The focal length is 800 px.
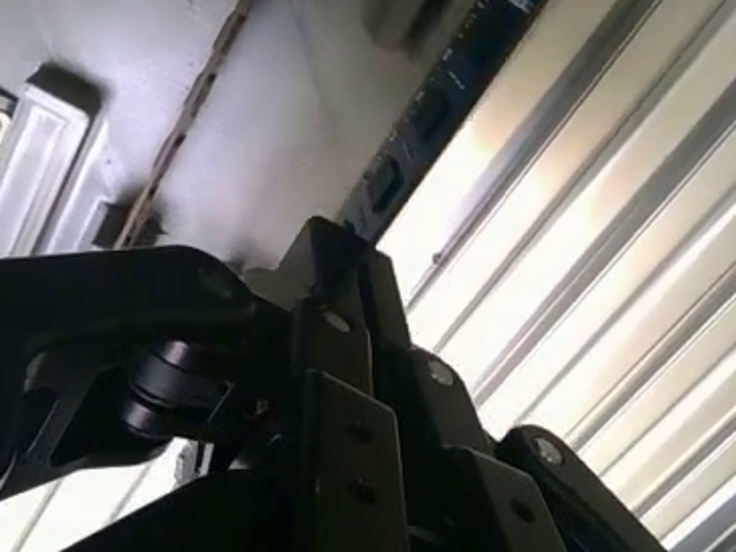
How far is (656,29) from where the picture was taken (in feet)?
0.69

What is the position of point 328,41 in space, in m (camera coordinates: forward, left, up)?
(0.197, 0.010, 0.057)

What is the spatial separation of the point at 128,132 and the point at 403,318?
0.347 ft

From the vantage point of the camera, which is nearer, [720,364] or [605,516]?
[605,516]

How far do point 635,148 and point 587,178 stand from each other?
0.01m

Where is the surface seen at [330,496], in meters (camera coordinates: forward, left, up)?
(0.077, 0.004, -0.022)

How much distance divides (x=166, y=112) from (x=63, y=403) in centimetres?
12.5

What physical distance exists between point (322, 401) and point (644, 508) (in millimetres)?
230

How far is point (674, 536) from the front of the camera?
0.29 metres

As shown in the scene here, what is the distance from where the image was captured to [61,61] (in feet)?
0.64

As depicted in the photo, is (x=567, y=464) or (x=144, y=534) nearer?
(x=144, y=534)

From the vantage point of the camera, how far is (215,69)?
198 millimetres

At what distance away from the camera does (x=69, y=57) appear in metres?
0.19

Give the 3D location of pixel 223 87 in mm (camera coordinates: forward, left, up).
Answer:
(200, 37, 47)

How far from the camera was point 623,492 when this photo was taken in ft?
0.92

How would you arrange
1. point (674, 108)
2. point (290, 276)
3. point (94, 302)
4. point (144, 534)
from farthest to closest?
point (674, 108) → point (290, 276) → point (94, 302) → point (144, 534)

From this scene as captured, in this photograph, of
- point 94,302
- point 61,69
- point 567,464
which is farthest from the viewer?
point 61,69

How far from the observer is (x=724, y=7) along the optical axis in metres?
0.21

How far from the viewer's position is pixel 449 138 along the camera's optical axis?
0.474ft

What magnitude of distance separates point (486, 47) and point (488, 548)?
0.09m

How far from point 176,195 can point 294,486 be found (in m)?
0.15

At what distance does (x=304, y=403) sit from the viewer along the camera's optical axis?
92 mm

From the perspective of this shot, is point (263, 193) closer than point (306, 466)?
No
